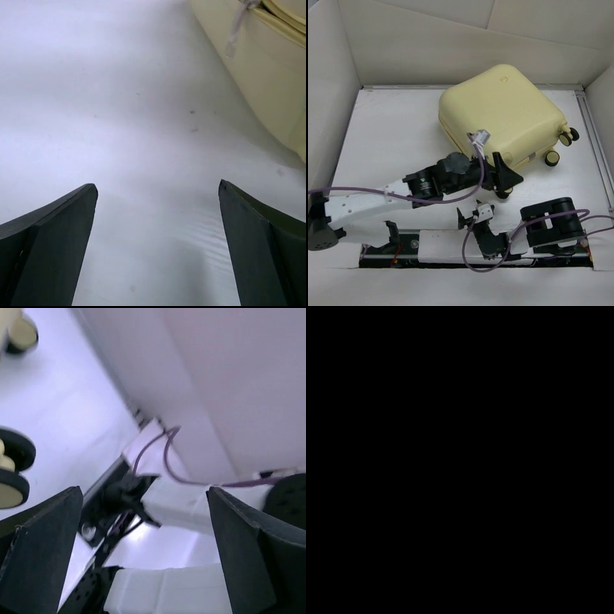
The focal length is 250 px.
How far does the camera sit from the spot at pixel (35, 246)?
(A) 0.021m
(B) 0.163m
(C) 0.042m
(D) 0.083m
(D) 0.083m

please estimate depth for the luggage seen at (292, 83)
(A) 0.082m
(B) 0.169m
(C) 0.040m
(D) 0.019m
(B) 0.169m

Check whether the distance from the camera to the spot at pixel (57, 118) is below 0.1m.
(A) No
(B) Yes
(A) No

